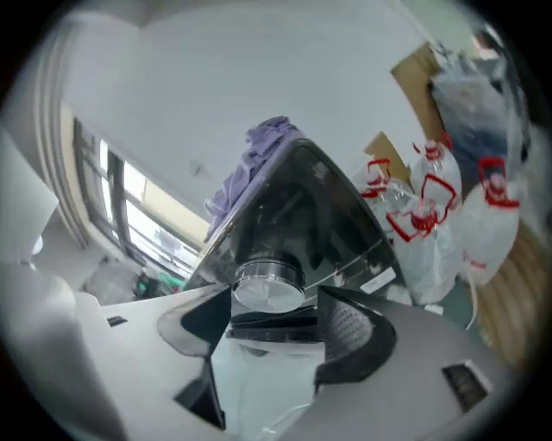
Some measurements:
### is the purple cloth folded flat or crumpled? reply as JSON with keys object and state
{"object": "purple cloth", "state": "crumpled"}

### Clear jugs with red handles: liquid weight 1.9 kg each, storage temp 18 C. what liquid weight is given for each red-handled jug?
The liquid weight given is 1.9 kg per jug.

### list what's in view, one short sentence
A gripper holding a silver round-capped item, a dark glossy panel, a purple cloth, clear jugs with red handles, cardboard and a window.

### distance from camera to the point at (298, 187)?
7.0 centimetres

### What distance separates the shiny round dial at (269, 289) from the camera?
8.9 centimetres

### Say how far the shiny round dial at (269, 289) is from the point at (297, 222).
5.4 centimetres

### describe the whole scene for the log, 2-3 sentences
Fisheye view from a gripper, with a silver round cap or knob between its jaws in front of a dark glossy surface. A crumpled purple cloth lies along that surface's upper left edge, with a bright window farther left. Clear plastic jugs with red handles and some cardboard are on the right, against a pale wall.

